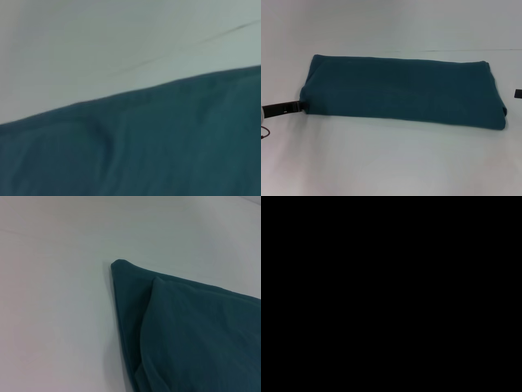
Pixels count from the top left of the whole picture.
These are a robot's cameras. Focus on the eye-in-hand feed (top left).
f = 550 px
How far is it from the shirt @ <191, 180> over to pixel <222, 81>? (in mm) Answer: 89mm
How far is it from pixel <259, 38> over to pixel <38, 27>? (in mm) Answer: 444mm
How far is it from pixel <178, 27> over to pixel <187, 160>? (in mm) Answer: 169mm
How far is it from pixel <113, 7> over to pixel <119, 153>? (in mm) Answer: 241mm
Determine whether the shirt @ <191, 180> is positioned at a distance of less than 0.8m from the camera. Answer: yes
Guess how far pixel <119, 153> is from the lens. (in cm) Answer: 48.9cm
